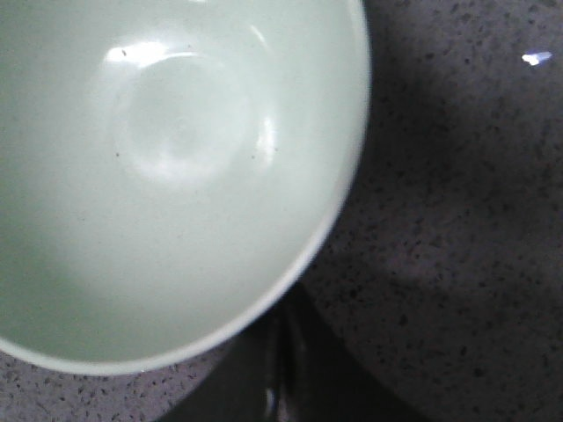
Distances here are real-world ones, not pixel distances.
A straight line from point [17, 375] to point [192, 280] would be 4.0in long.
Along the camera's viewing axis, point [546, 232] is 5.3in out.
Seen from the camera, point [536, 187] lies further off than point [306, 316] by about 1.6in.
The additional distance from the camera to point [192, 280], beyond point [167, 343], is 0.9in.
